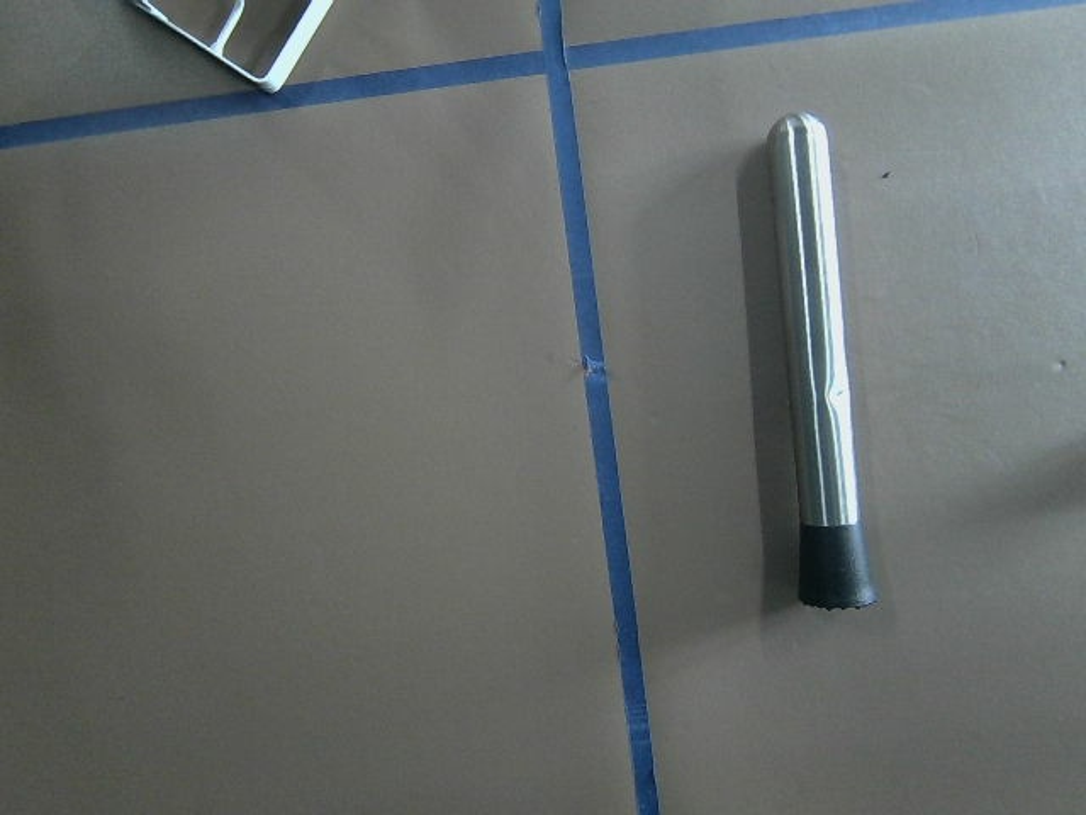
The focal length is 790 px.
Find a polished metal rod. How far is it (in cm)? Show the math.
Position in the image: (835, 573)
Edge pixels: (805, 115), (838, 606)
Size in the image = √((838 - 805)² + (606 - 115)²) = 492 px
Actual size ≈ 20.6 cm
Distance = focal length × actual size / size in the image = 790 × 20.6 / 492 = 33.1 cm
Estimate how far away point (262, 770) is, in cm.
36.4
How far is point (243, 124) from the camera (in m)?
0.343
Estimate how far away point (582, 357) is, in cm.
35.0
